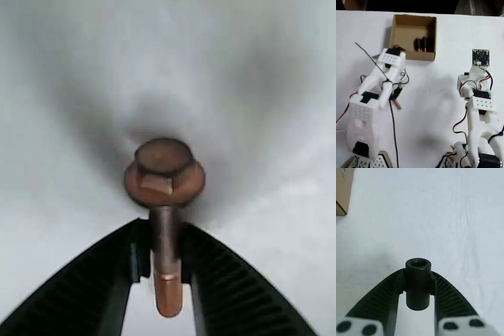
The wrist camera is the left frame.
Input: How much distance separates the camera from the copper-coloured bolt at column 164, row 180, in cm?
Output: 11.1 cm from the camera.
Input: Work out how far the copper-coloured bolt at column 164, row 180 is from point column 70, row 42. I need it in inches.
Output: Just about 1.7 in.
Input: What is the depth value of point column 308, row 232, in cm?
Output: The camera is 12.2 cm from point column 308, row 232.
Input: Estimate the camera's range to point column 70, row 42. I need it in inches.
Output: 4.2 in, roughly.
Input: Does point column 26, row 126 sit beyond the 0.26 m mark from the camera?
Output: No.
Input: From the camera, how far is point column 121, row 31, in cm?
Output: Approximately 10.1 cm.
